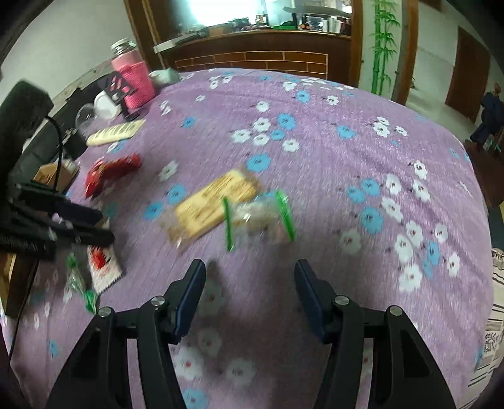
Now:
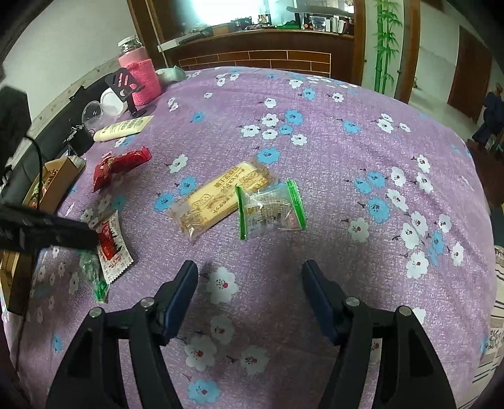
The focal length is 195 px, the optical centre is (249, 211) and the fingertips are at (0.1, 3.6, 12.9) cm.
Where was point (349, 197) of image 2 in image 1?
[341, 206]
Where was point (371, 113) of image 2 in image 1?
[367, 116]
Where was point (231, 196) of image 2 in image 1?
[218, 207]
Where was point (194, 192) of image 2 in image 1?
[182, 201]
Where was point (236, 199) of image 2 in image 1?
[223, 210]
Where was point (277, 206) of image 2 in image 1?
[264, 218]
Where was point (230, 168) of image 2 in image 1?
[219, 176]
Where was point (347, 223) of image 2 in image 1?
[338, 234]
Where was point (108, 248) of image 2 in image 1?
[99, 257]
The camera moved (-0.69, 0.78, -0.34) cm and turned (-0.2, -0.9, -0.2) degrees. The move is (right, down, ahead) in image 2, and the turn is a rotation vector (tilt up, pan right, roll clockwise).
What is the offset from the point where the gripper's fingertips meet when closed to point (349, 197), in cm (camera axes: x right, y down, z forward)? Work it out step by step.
In image 1: (341, 206)
Lens distortion: too large to triangulate
Depth ≈ 14.4 cm
Right of the camera ≈ 8.2 cm
Down from the camera ≈ -1.2 cm
From the fingertips = (right, down, depth) − fingertips = (8.2, -1.2, 14.4) − (0.1, 3.6, 12.9) = (8.1, -4.8, 1.5) cm
Between the fingers? no
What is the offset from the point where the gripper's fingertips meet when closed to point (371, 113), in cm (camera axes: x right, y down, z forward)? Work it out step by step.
In image 1: (367, 116)
Lens distortion: too large to triangulate
Depth ≈ 20.1 cm
Right of the camera ≈ 16.6 cm
Down from the camera ≈ -13.5 cm
From the fingertips = (right, down, depth) − fingertips = (16.6, -13.5, 20.1) − (0.1, 3.6, 12.9) = (16.5, -17.1, 7.2) cm
Between the fingers? no
